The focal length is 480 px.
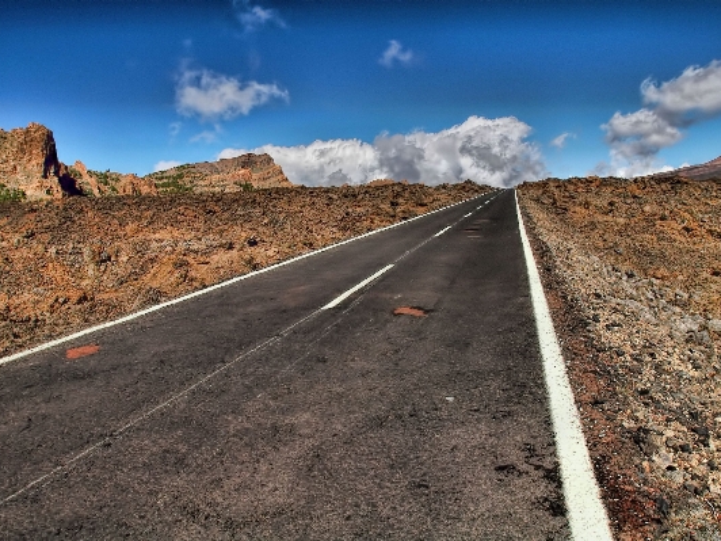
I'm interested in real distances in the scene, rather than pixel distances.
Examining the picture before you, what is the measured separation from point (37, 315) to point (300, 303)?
5.36 meters

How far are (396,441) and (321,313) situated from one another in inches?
136

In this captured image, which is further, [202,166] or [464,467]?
[202,166]

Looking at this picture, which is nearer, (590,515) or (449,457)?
(590,515)

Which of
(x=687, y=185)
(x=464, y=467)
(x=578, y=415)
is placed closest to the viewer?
(x=464, y=467)

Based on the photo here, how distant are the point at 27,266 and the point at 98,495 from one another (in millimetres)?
10358

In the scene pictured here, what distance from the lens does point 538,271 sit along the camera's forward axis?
29.0ft

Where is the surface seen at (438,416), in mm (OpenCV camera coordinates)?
(575, 1078, 3544)

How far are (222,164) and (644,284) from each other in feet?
228

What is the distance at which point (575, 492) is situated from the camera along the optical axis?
2583 mm

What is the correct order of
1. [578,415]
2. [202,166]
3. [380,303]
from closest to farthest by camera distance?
[578,415], [380,303], [202,166]

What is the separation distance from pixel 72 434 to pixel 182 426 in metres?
0.79

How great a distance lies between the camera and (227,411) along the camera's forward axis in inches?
148

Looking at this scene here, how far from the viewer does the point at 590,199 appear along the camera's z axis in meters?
28.4

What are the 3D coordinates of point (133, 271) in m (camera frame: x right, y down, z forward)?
(-5.50, 0.03, 11.88)

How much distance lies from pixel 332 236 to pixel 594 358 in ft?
45.6

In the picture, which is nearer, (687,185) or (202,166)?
(687,185)

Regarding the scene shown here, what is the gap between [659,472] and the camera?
2.76 meters

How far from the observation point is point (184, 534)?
247 cm

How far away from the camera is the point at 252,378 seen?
4.39m

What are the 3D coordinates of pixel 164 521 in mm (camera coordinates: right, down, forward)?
(-1030, 1320, 2574)

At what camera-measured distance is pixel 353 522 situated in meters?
2.48

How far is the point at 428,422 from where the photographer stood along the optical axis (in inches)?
137
